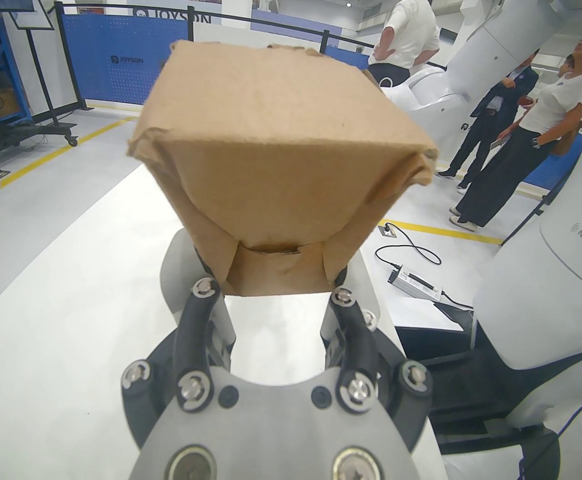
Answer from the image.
The nearer to the camera, of the surface at (x=237, y=369) and the surface at (x=142, y=362), is the surface at (x=142, y=362).
Of the pair the surface at (x=492, y=452) and the carton located at (x=282, y=150), the one farther out is the surface at (x=492, y=452).
The direct distance between the surface at (x=237, y=369) and the carton located at (x=282, y=150) works out to 11.3 inches.
The distance from the camera to the surface at (x=64, y=116) is 94.1 inches.
